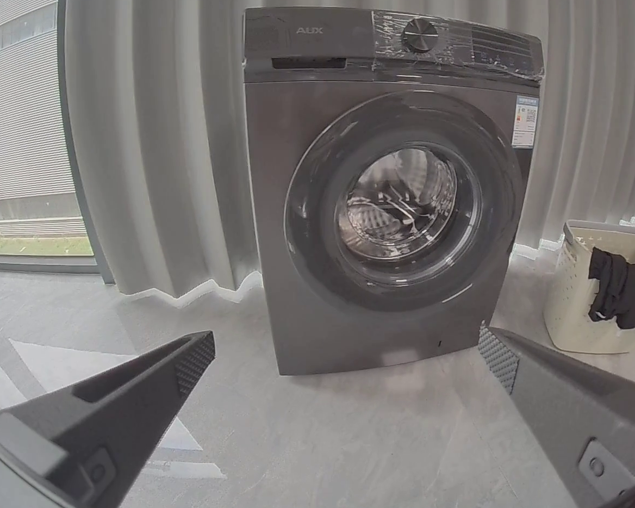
### Could you estimate how far point (208, 265) is from the camera?
A) 49.6 centimetres
B) 106.2 centimetres
C) 487.3 centimetres
D) 227.5 centimetres
B

### So how far is point (302, 326) from point (208, 265)?
A) 26.8 centimetres
B) 56.4 centimetres
C) 12.7 centimetres
B

### Along the viewing direction, how far away is point (156, 32)?
A) 111.1 centimetres
B) 61.7 centimetres
B

### Is point (506, 321) nearer to the point the photo was taken from than point (202, 259)?
A) Yes
B) No
A

### Between point (202, 259) and point (506, 321), what's the distance?
A) 111.2 centimetres
B) 847.4 centimetres
C) 218.8 centimetres
D) 430.6 centimetres
A

### How far back from the lens is point (302, 326)?
A) 66.0 centimetres
B) 39.7 centimetres
C) 23.9 centimetres
A

